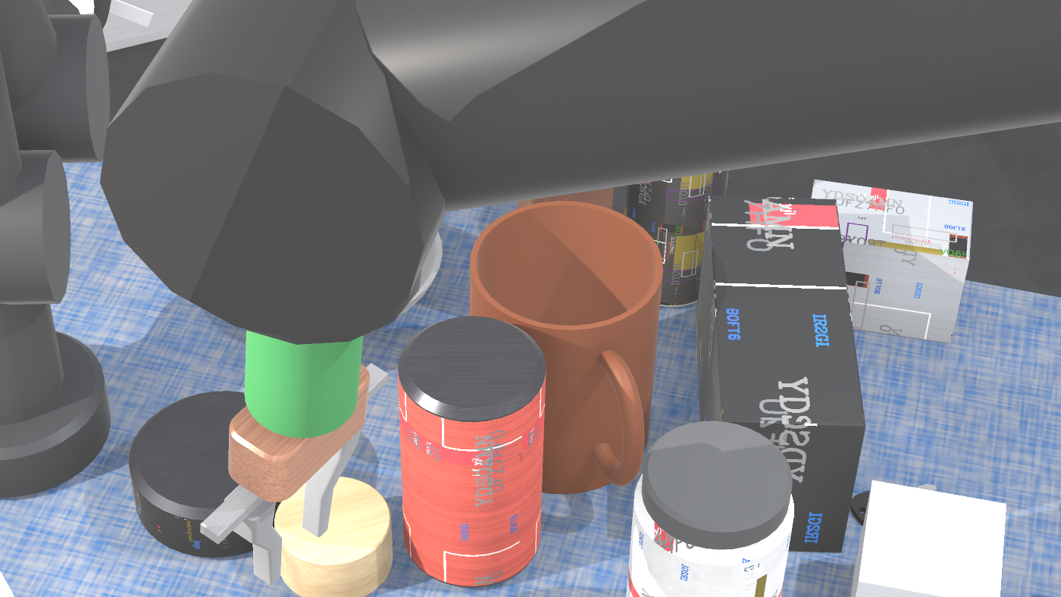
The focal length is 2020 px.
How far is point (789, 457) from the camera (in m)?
0.932
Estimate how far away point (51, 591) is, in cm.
95.2
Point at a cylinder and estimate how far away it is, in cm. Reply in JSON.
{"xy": [342, 548], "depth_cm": 93.6}
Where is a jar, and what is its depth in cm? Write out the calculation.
Location: (711, 515)
Opposite edges: (634, 505), (792, 518)
Size in pixels = sqrt((792 - 634)**2 + (518 - 505)**2) = 159 px
Physical size ~ 6.7 cm
Depth = focal length * physical size / size in pixels = 2020 * 6.7 / 159 = 85.1 cm
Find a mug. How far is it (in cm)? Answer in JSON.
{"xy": [584, 362], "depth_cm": 94.1}
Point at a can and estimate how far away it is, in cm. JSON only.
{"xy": [471, 449], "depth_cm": 88.8}
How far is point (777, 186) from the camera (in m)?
2.574
